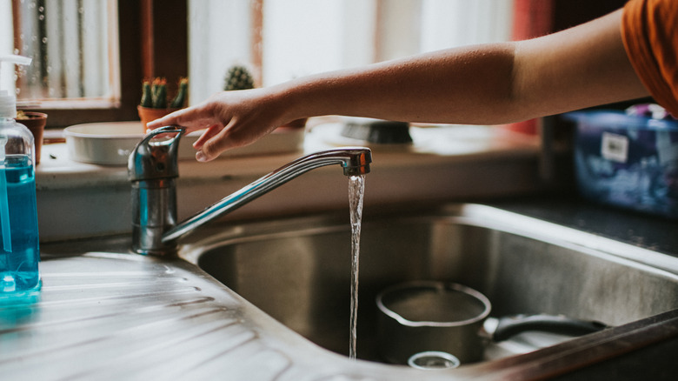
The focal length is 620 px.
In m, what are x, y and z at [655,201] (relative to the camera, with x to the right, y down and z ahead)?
(0.61, 0.02, 1.21)

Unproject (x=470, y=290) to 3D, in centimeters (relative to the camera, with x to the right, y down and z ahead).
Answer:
(26, 20, 124)

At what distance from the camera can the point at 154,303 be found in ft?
2.53

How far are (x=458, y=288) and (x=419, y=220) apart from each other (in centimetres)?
16

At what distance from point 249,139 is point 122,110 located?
0.58m

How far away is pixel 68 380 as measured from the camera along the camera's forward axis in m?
0.58

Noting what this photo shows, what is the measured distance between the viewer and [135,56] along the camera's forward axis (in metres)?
1.26

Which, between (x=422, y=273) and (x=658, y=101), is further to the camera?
(x=422, y=273)

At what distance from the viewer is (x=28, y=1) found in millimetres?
1136

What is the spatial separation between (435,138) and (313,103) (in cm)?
77

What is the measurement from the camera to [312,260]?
112cm

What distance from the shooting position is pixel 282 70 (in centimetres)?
145

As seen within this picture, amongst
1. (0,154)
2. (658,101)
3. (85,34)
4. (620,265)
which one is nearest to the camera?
(658,101)

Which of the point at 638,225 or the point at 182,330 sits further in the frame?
the point at 638,225

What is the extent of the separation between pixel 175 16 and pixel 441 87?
681 millimetres

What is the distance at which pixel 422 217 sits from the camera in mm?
1239

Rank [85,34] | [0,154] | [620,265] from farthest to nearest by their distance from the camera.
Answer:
[85,34] → [620,265] → [0,154]

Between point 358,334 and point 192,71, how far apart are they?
0.64 metres

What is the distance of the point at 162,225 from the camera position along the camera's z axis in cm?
92

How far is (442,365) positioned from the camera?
1.01 metres

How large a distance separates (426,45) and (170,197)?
3.22 ft

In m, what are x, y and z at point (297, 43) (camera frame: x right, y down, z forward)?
(-0.10, -0.34, 1.45)

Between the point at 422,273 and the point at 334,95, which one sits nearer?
the point at 334,95
